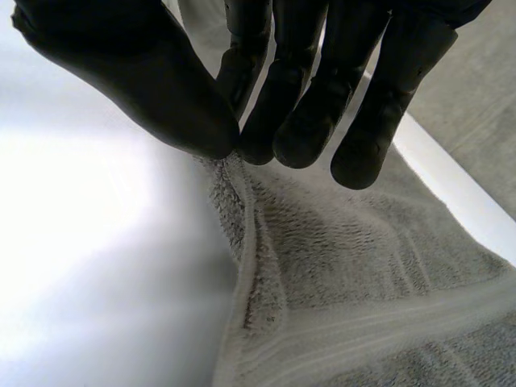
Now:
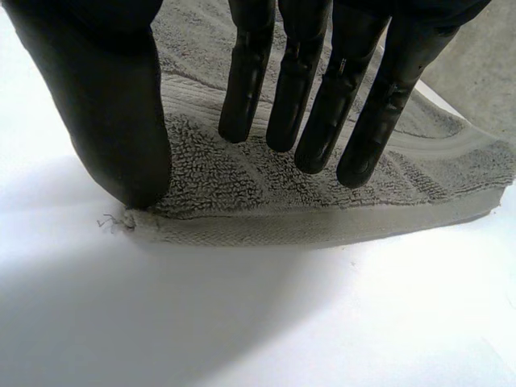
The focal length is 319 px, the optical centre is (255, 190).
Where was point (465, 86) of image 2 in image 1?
[505, 176]
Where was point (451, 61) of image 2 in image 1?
[491, 147]
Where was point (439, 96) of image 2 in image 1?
[476, 181]
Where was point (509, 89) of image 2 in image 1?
out of view
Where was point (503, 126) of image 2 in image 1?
out of view
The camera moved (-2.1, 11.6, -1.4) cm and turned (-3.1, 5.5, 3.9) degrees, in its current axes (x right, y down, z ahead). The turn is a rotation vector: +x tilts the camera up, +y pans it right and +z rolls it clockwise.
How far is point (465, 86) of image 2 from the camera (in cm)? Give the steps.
In image 1: (505, 176)
Lens distortion: small
Corrected for the turn = (505, 176) rotated by (3.1, -5.5, -3.9) degrees = (458, 145)
Shift in y = 145 − 86 = 59 px
Pixels from centre = 145 − 190 = -45 px
Depth = (focal length × move down − pixels from centre × move ahead) / shift = (319 × 11.6 − (-45) × (-1.4)) / 59 = (3700.4 − 63) / 59 = 3637.4 / 59 = 61.7 cm
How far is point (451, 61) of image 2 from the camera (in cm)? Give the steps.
In image 1: (491, 147)
Lens distortion: small
Corrected for the turn = (491, 147) rotated by (3.1, -5.5, -3.9) degrees = (445, 118)
Shift in y = 118 − 61 = 57 px
Pixels from centre = 118 − 190 = -72 px
Depth = (focal length × move down − pixels from centre × move ahead) / shift = (319 × 11.6 − (-72) × (-1.4)) / 57 = (3700.4 − 100.8) / 57 = 3599.6 / 57 = 63.2 cm
